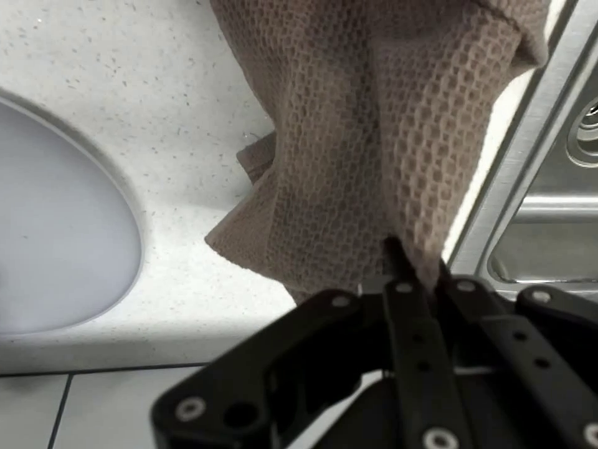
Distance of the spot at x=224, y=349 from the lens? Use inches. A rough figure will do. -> About 21 inches.
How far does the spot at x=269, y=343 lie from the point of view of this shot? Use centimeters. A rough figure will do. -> About 10 centimeters.
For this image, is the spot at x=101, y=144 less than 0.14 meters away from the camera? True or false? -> False.
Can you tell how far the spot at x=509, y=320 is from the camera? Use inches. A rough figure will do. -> About 4 inches.
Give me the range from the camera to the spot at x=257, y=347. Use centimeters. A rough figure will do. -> About 10 centimeters.
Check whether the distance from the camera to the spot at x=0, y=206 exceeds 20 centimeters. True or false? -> True.
